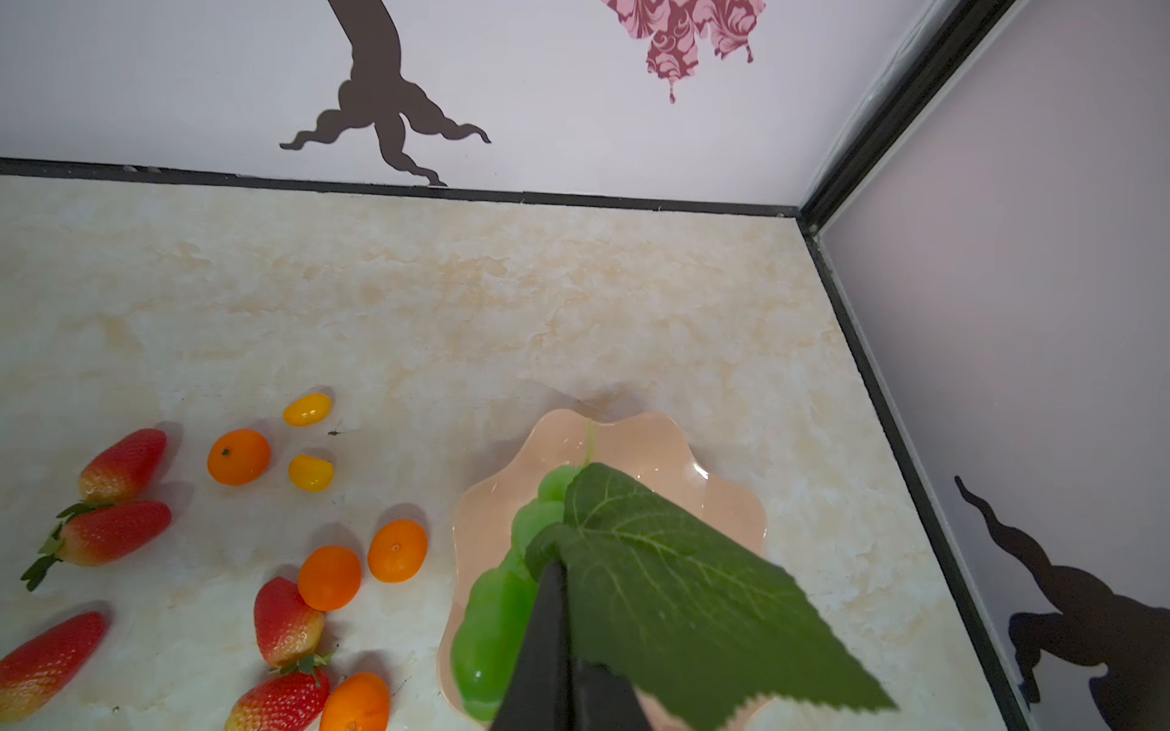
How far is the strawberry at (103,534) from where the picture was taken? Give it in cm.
Close to 29.8 cm.
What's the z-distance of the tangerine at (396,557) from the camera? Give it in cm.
31.9 cm.
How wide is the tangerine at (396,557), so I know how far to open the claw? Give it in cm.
About 4.3 cm, judging by the image.
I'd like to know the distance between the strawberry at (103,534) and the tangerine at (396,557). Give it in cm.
About 20.6 cm apart.
